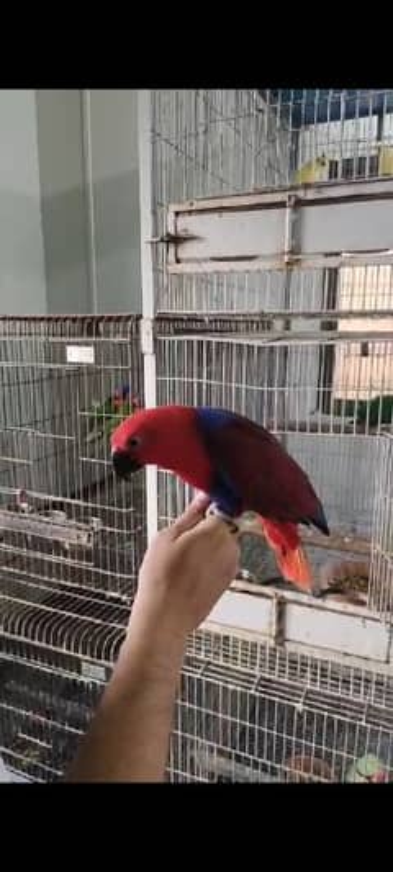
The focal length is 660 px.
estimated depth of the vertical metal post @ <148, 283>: 1175 mm
